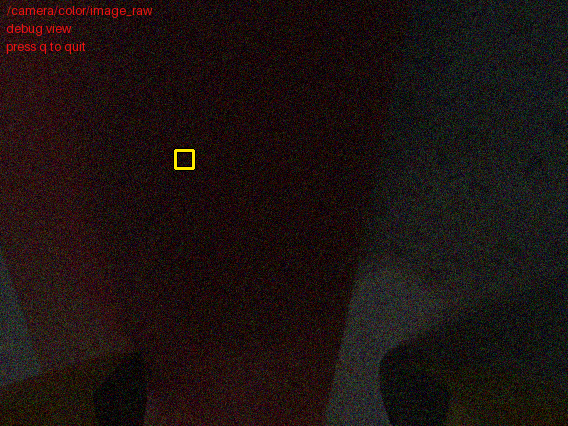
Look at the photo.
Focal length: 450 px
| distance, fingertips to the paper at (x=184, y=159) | 0.049 m |
